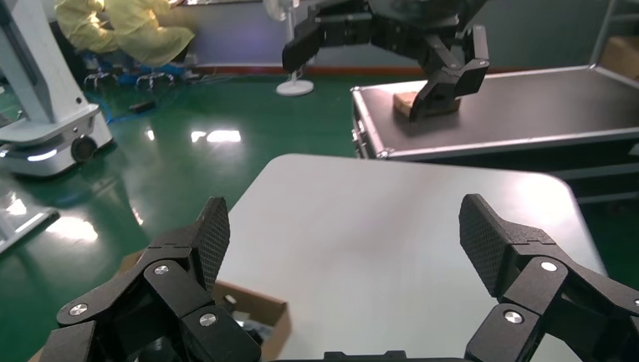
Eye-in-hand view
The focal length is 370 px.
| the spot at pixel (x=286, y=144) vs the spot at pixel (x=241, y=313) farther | spot at pixel (x=286, y=144) |
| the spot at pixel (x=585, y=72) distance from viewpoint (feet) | 6.1 |
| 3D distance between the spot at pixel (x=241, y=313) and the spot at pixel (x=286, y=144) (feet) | 7.2 |
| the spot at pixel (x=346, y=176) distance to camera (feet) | 2.4 |
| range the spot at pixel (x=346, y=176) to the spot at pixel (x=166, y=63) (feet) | 11.0 |
